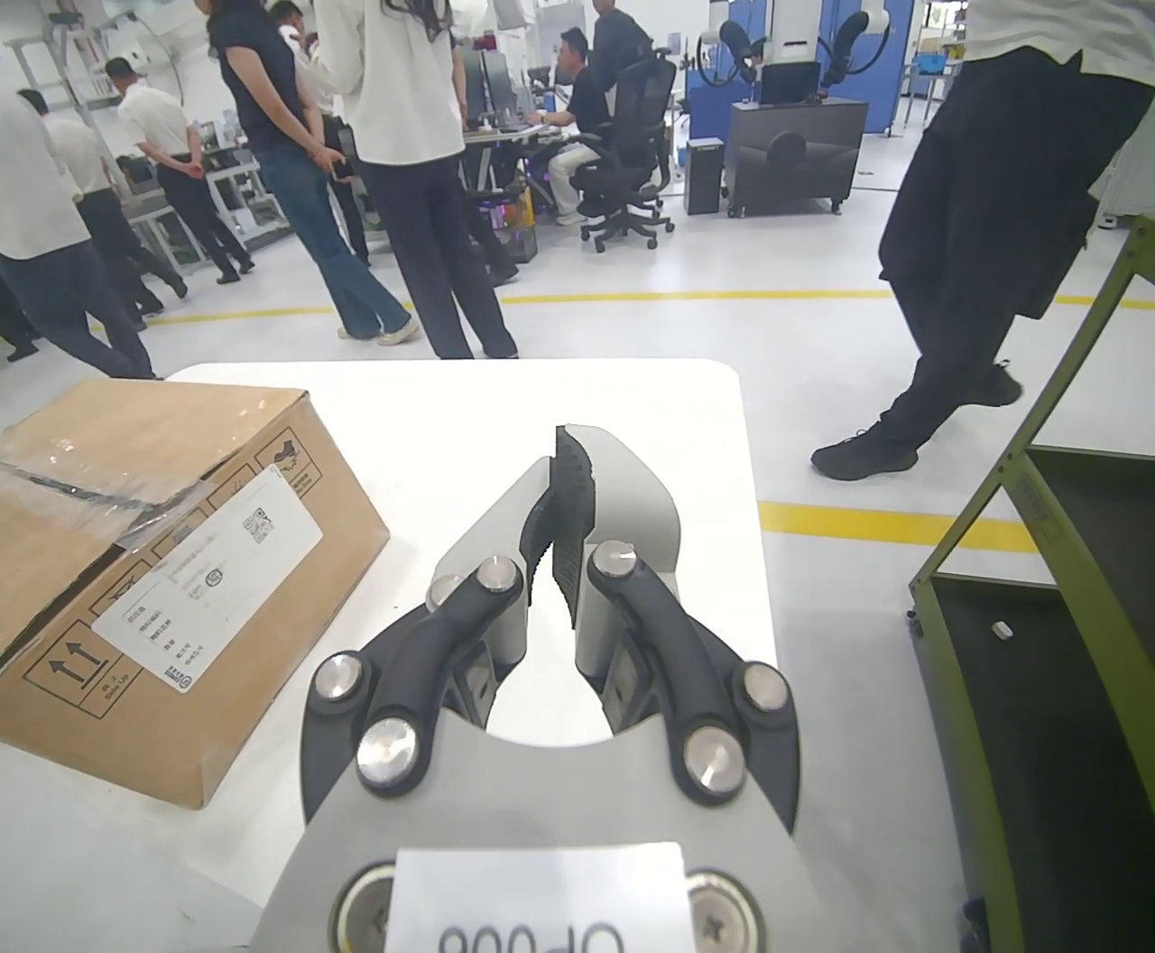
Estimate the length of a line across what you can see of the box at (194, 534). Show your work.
Physical span: about 30.0 cm
Endpoints: (194, 384), (194, 807)
Span in pixels = 807 - 384 = 423 px
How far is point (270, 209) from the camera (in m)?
4.18
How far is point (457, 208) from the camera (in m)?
1.49
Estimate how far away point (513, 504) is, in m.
0.11
